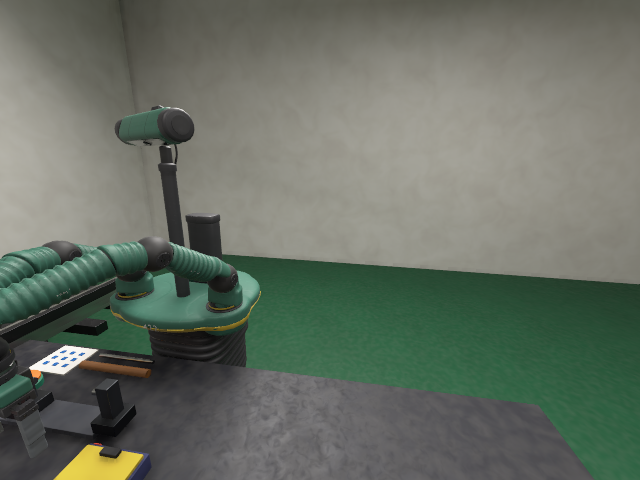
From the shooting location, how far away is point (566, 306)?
10.725 feet

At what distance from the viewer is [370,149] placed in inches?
157.88

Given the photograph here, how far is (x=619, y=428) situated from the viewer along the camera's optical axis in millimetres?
1723

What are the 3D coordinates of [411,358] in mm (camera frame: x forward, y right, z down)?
(2308, 793, 1027)

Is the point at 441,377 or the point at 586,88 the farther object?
the point at 586,88

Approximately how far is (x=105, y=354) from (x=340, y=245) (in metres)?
3.67

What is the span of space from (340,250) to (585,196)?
11.754 feet

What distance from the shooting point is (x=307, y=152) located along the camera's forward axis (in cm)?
415.0

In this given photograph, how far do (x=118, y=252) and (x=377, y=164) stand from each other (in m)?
3.88

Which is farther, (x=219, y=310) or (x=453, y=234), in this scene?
(x=453, y=234)

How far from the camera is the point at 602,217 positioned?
3.81 meters

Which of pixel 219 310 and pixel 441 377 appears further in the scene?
pixel 441 377

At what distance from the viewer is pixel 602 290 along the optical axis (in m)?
3.74

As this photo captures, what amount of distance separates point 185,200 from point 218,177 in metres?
0.77

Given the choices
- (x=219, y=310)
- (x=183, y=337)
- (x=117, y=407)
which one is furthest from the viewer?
(x=183, y=337)

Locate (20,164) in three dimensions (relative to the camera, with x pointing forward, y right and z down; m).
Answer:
(2.927, -3.293, -0.830)

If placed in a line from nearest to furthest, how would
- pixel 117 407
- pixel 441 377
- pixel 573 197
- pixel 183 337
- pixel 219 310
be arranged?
pixel 117 407
pixel 219 310
pixel 183 337
pixel 441 377
pixel 573 197

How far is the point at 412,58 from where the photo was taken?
3631 mm

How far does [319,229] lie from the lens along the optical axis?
4449mm

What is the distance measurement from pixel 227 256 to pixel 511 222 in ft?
15.12

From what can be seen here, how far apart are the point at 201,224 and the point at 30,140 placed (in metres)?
3.50

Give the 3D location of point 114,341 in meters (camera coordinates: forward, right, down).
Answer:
(2.427, -1.873, 0.925)

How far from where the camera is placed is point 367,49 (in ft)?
12.06
